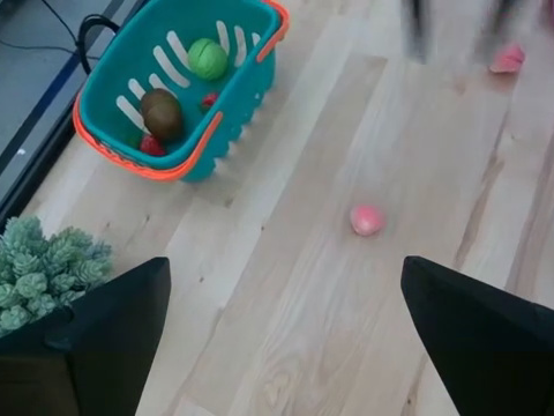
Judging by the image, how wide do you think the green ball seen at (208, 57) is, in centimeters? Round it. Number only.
5
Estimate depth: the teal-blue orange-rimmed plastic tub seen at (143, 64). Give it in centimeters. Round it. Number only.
45
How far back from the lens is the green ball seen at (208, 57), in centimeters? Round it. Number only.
46
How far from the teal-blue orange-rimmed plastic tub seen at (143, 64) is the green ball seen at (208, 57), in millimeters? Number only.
78
